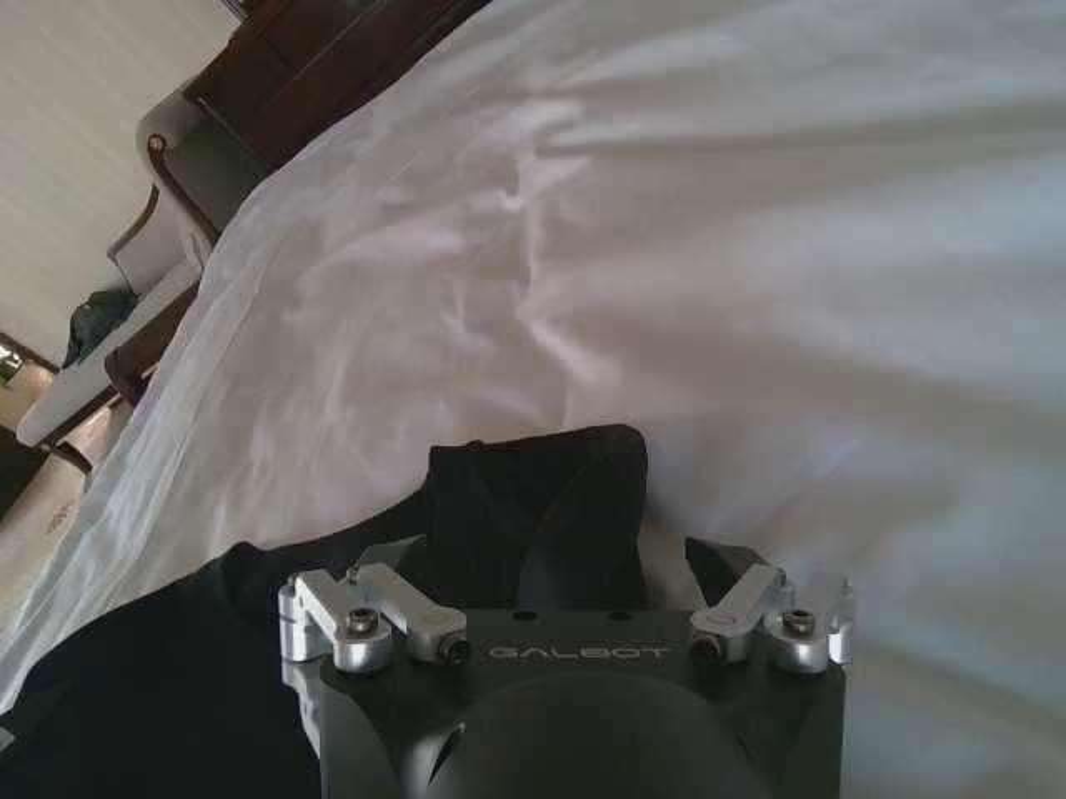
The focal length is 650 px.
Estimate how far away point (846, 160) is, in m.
0.288
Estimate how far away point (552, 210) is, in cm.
43.5
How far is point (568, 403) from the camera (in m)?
0.319
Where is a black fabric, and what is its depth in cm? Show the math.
Pixel: (105, 308)
Edges: (68, 344), (126, 289)
Span in pixels = √((126 − 68)² + (344 − 289)²) = 80 px
Real span ≈ 40.3 cm
Depth = focal length × real span ÷ span in pixels = 650 × 40.3 ÷ 80 = 327.4 cm
